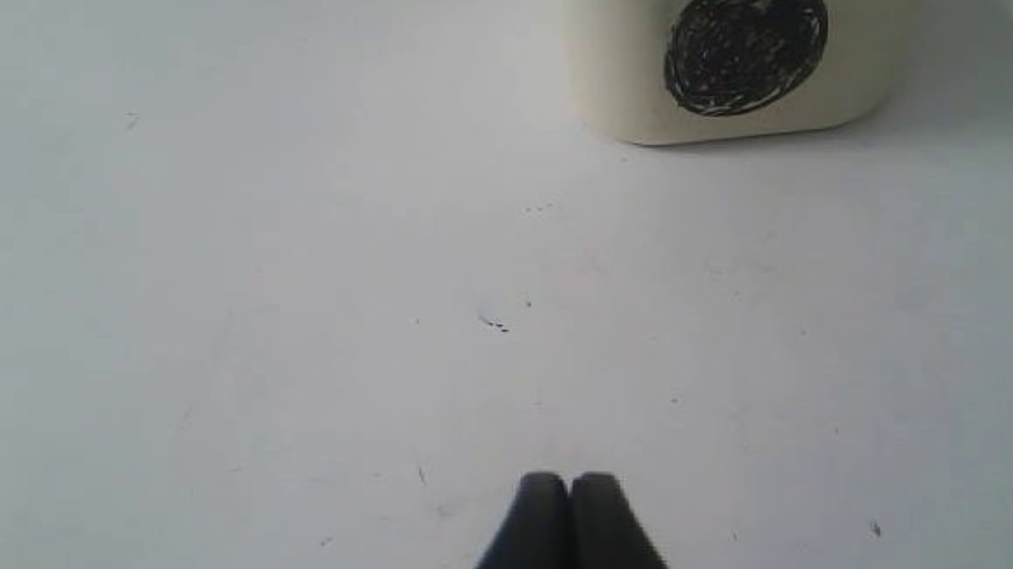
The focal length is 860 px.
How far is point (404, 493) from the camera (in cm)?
27.0
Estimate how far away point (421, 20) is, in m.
0.518
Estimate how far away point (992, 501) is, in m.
0.254
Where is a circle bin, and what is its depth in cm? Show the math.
Pixel: (610, 49)
Edge pixels: (563, 36), (909, 36)
Span in the image = 909 - 563 = 346 px
True span ≈ 14.8 cm
Depth = focal length * true span / span in the image = 860 * 14.8 / 346 = 36.8 cm
